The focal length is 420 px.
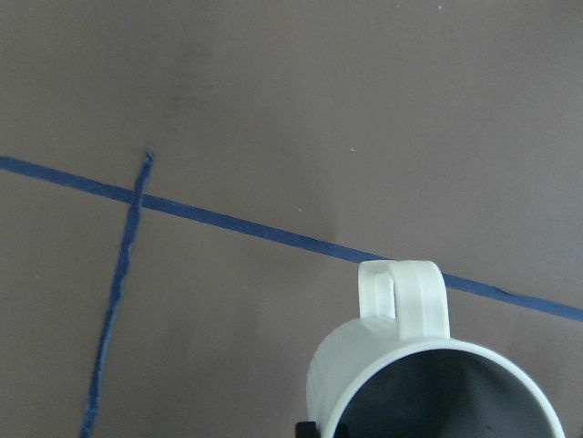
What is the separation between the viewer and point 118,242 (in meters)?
0.319

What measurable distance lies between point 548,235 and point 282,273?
222 mm

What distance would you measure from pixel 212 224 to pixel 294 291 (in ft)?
0.271

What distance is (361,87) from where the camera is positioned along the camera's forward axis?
0.325 meters

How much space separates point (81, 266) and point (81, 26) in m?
0.175

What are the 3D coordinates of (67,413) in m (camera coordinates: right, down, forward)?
(-0.174, 0.149, 0.327)

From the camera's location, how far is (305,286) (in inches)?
13.21

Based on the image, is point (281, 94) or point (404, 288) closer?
point (404, 288)

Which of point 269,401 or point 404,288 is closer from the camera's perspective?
point 404,288

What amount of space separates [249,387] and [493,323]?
20.8cm

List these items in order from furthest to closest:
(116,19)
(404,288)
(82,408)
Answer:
(82,408), (116,19), (404,288)

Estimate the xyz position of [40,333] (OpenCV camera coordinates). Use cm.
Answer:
(-19.0, 8.5, 32.0)

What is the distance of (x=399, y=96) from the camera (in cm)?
32.8

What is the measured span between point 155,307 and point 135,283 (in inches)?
0.96

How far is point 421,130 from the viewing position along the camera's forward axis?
33.2 cm

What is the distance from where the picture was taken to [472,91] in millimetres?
332

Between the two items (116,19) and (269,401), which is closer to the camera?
(116,19)

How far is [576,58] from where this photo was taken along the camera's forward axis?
1.107 feet

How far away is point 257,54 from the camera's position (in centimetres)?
31.6

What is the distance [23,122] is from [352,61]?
0.247m

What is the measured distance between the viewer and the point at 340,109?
32.6 centimetres

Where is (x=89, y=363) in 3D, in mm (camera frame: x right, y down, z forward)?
(-156, 109, 326)

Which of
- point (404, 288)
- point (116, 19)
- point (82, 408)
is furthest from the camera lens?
point (82, 408)
